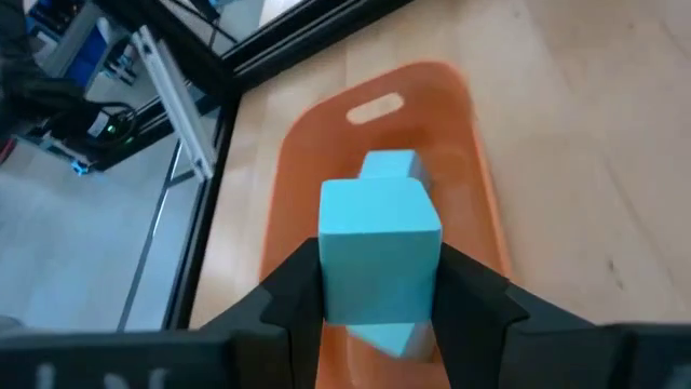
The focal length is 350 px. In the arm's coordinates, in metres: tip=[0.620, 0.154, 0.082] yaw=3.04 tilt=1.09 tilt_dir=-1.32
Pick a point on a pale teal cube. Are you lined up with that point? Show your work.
Pale teal cube: pixel (380, 233)
Going straight down, the gripper lands at: (377, 251)
Offset right in the image ≈ 0.014 m
Offset up in the image ≈ -0.009 m (measured in the arm's xy plane; from this camera angle, the point appears above the landing spot)
Image right, in the arm's axes = (cos(yaw), sin(yaw)) = (cos(3.04), sin(3.04)) = (-0.995, 0.101)
Image up, in the arm's axes = (-sin(yaw), cos(yaw)) = (-0.101, -0.995)
Move = offset right × image right + offset up × image up = 0.014 × (-0.995, 0.101) + (-0.009) × (-0.101, -0.995) = (-0.013, 0.010) m
Target = tip + move = (0.620, 0.154) + (-0.013, 0.010) = (0.607, 0.164) m
Distance to move = √((-0.013)² + 0.010²) = 0.016 m
Lined up (within 0.02 m)? 0.016 < 0.02, so yes
